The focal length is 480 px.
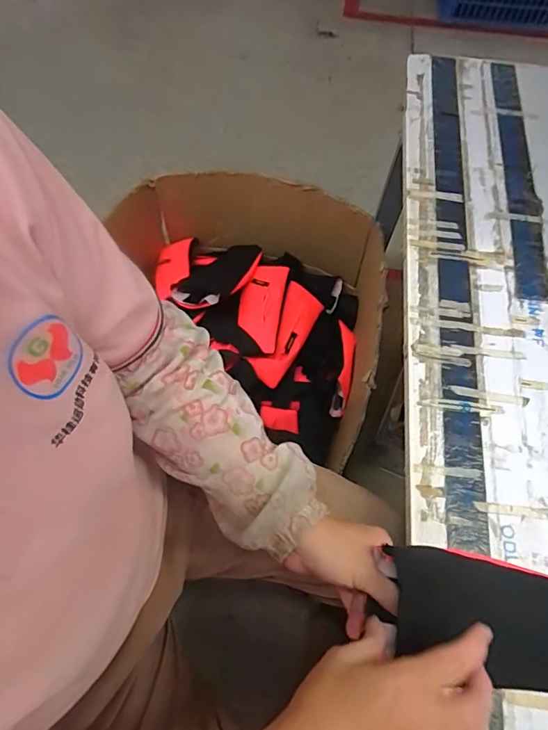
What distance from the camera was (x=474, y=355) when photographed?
530 millimetres

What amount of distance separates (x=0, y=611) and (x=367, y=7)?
2.459 metres

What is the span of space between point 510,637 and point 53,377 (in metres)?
0.406

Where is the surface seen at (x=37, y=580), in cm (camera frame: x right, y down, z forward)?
(-13.2, 12.1, 26.8)

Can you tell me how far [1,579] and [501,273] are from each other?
1.895 ft

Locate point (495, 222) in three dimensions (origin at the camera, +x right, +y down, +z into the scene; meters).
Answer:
(0.284, -0.183, 0.614)

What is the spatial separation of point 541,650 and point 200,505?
332 millimetres

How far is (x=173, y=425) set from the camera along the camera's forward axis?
0.409 meters

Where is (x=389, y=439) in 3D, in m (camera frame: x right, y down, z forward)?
(0.212, 0.136, 0.878)

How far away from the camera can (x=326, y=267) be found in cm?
109.3

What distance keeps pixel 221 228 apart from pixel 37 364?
87.7 centimetres

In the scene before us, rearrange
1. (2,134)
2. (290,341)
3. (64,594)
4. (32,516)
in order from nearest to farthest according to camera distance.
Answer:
(2,134), (32,516), (64,594), (290,341)

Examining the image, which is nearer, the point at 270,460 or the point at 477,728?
the point at 477,728

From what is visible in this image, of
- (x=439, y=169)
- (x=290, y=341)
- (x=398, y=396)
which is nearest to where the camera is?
(x=439, y=169)

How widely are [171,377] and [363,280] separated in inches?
29.36

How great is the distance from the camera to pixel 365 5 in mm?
2024

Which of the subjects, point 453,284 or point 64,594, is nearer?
point 64,594

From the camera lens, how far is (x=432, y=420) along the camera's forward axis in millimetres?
498

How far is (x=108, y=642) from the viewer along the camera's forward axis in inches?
14.57

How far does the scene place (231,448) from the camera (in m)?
0.408

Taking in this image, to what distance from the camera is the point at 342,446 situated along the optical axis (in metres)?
0.759

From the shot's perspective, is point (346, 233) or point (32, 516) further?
point (346, 233)

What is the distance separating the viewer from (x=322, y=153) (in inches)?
76.00
